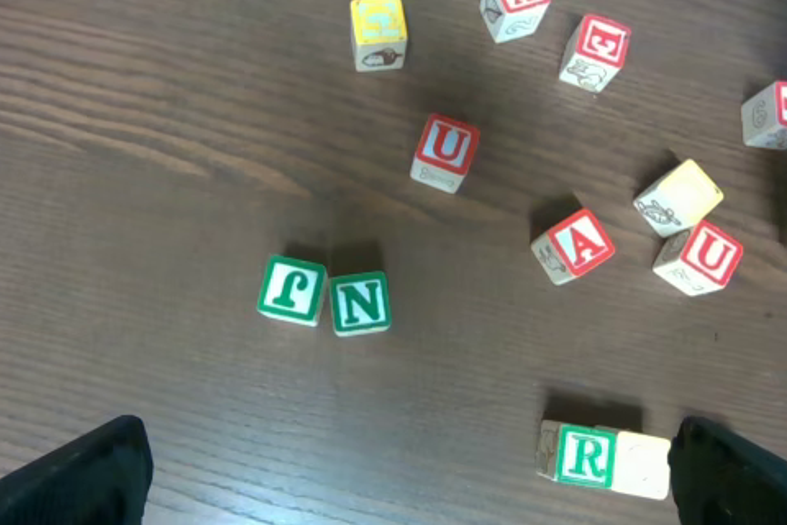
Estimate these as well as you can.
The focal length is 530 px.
Vertical fingertip aim correction toward the green-edged cube at (574, 448) (wrist cam) = down
range to the green-faced cube at (294, 278) from gripper tips = 18.8 cm
TCP lateral offset to the yellow-topped cube at (684, 196) = 16.0 cm to the right
L/R of the green-edged cube at (574, 448) w.r.t. gripper = right
the green-edged cube at (574, 448) forward separation from the fingertips along the approach axis = 13.0 cm
